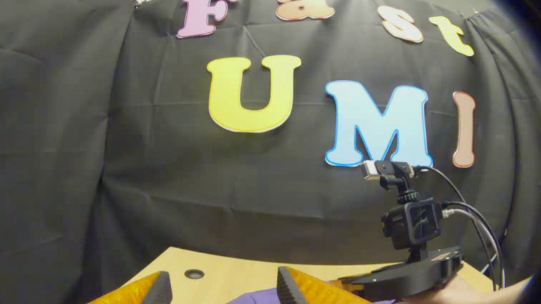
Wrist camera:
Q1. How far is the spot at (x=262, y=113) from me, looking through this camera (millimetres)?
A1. The camera is 833 mm from the spot at (x=262, y=113).

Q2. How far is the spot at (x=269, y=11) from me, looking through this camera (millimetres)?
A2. The camera is 909 mm from the spot at (x=269, y=11).

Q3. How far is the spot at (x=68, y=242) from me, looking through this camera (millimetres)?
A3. The camera is 632 mm from the spot at (x=68, y=242).

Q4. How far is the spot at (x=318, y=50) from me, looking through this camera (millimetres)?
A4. The camera is 858 mm from the spot at (x=318, y=50).

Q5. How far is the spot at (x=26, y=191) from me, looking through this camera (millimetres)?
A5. The camera is 469 mm from the spot at (x=26, y=191).

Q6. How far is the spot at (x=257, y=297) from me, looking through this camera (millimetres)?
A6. The camera is 475 mm from the spot at (x=257, y=297).

